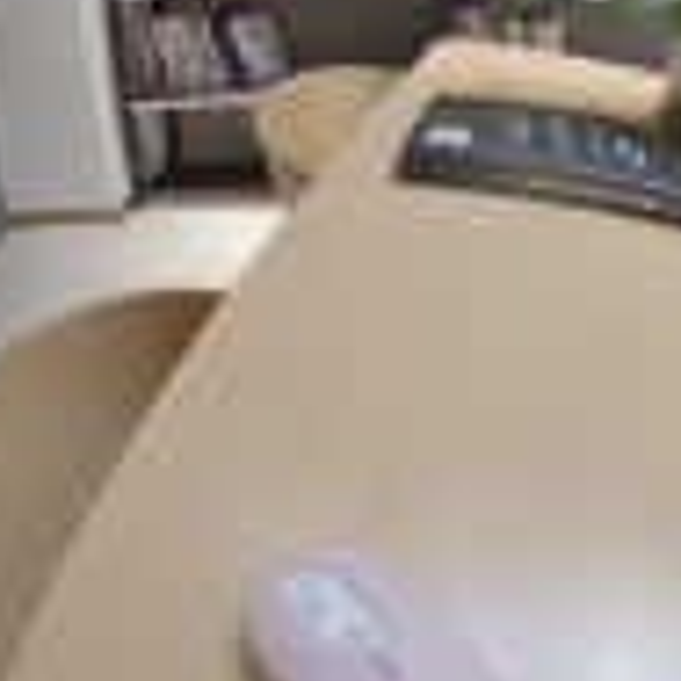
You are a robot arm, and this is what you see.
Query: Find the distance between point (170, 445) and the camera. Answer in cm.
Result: That's 29.4cm.
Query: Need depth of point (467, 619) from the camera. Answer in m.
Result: About 0.214m.
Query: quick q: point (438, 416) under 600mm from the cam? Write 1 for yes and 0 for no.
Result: 1
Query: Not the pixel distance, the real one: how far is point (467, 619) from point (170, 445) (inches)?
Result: About 6.3in.
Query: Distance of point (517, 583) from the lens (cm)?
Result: Its depth is about 22.5cm.
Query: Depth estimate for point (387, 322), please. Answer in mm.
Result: About 358mm.
